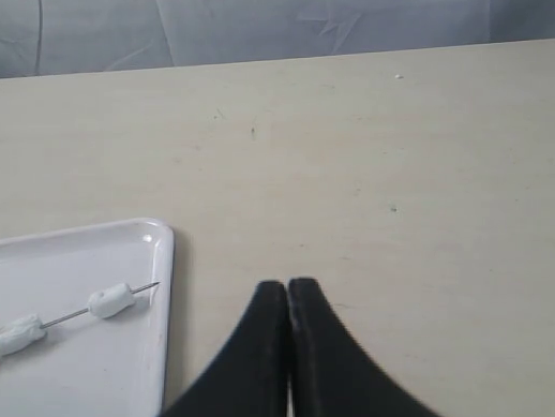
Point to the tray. (160, 295)
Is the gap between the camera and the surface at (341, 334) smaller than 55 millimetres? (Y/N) N.
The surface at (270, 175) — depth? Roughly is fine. 477 millimetres.
